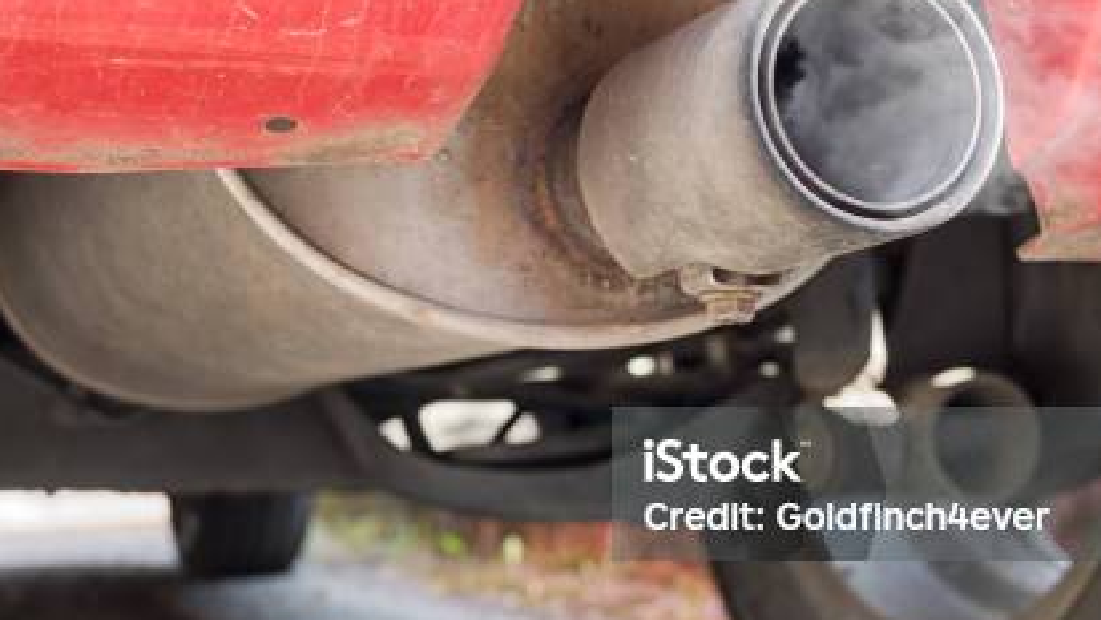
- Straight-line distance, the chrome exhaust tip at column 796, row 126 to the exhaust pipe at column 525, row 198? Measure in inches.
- 4.5 in
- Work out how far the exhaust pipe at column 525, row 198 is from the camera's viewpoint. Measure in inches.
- 28.7 in
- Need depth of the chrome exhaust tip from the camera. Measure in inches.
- 25.0 in
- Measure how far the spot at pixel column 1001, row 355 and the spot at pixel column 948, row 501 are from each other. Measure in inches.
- 2.5 in
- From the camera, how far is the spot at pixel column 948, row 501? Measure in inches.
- 41.2 in
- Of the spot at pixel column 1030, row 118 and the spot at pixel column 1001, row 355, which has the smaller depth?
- the spot at pixel column 1030, row 118
